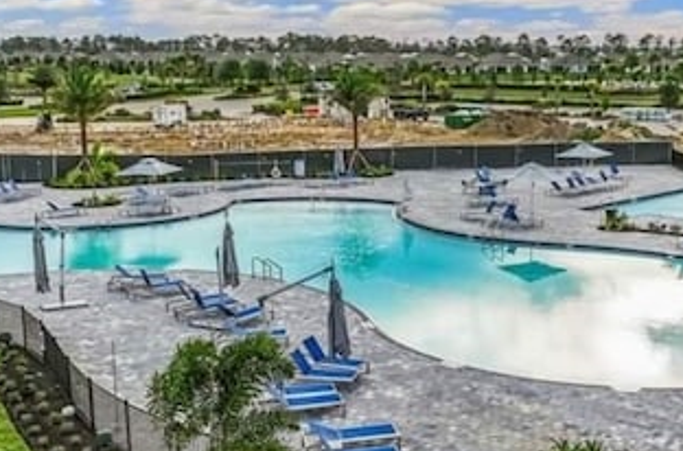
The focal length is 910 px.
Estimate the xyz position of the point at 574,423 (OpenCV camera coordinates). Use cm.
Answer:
(347, 295, 1325)

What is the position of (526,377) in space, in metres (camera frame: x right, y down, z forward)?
(3.17, 2.61, 15.32)

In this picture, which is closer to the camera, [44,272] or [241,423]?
[241,423]

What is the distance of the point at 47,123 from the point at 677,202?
133 feet

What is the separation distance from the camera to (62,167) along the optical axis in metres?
39.2

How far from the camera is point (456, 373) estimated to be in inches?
615

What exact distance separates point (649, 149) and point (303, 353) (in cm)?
3124

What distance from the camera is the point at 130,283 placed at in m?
21.9

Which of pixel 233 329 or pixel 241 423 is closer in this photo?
pixel 241 423

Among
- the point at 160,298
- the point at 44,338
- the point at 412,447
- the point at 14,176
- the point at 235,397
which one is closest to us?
the point at 235,397

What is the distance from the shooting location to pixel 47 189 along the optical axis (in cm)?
3767

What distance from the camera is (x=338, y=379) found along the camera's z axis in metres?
14.8

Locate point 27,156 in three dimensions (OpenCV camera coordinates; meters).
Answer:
(-12.94, -2.85, 39.29)

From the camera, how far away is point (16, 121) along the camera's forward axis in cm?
6921

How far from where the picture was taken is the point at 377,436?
12.1 meters

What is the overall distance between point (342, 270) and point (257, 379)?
620 inches

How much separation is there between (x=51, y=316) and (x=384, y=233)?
12.4 meters

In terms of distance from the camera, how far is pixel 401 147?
140 ft

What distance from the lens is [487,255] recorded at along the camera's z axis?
2607cm

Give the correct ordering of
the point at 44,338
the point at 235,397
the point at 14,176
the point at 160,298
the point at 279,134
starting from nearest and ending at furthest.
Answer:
the point at 235,397 < the point at 44,338 < the point at 160,298 < the point at 14,176 < the point at 279,134

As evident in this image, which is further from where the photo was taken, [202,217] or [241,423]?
[202,217]

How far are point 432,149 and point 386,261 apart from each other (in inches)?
680

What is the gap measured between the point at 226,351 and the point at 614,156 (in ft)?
117
